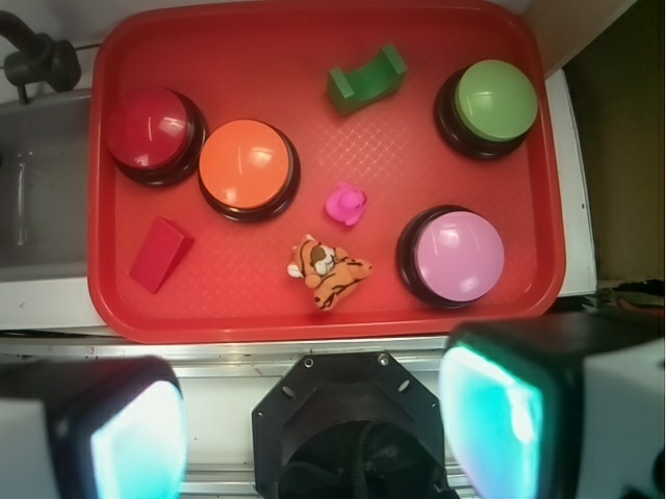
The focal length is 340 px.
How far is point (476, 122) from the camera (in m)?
0.28
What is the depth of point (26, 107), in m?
0.31
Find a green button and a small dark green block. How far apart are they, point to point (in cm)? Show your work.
Green button: pixel (492, 102), depth ≈ 27.6 cm
Small dark green block: pixel (366, 80), depth ≈ 29.8 cm
Gap across the image ≈ 10.6 cm
Depth gap = 29.8 − 27.6 = 2.2 cm
Distance = √(gap across the image² + depth gap²) = √(10.6² + 2.2²) = 10.8 cm
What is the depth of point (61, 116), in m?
0.31
